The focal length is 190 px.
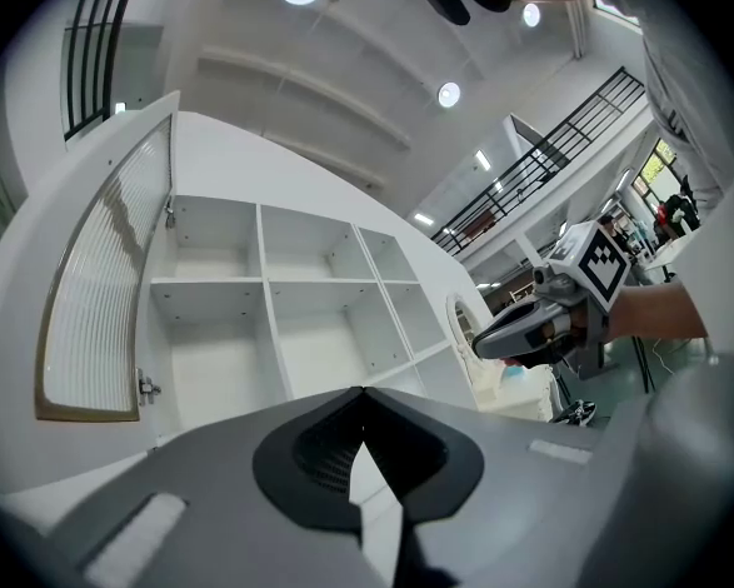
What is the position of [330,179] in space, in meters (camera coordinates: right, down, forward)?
(-0.303, -0.984, 1.460)

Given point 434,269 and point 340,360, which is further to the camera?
point 434,269

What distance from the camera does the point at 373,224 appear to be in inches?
56.31

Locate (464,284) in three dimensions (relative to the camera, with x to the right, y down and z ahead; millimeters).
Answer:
(1123, -112, 2043)

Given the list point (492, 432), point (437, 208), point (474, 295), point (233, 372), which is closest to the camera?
point (492, 432)

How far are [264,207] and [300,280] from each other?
1.022ft

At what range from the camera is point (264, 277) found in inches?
16.67

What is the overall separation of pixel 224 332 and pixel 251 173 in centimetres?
98.9

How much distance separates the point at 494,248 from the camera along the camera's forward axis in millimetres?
3349

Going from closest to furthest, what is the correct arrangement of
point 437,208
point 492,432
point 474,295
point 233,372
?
1. point 492,432
2. point 233,372
3. point 474,295
4. point 437,208

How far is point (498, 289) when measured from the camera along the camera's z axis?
6698 millimetres

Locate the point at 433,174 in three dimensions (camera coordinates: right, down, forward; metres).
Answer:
(1.769, -3.176, 4.419)

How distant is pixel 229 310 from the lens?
47.1 cm

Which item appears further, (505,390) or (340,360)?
(505,390)

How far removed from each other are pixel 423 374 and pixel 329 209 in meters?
1.138

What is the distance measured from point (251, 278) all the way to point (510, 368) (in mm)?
1836

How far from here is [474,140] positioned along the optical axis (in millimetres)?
3602

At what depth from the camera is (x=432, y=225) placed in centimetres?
614.0

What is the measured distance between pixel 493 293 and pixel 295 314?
8.139m

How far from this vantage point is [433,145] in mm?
3999

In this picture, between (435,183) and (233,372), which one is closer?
(233,372)

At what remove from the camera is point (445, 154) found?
4.034m

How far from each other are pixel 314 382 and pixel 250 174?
1.184m
